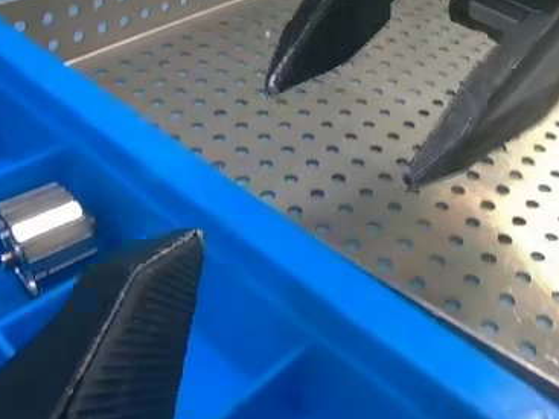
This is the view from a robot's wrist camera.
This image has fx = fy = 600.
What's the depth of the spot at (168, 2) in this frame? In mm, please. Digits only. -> 370
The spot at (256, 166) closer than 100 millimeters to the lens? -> nope
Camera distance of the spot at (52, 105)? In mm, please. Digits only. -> 205
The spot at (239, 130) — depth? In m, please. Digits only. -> 0.290
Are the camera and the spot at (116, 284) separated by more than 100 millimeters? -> nope
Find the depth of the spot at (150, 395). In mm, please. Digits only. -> 80
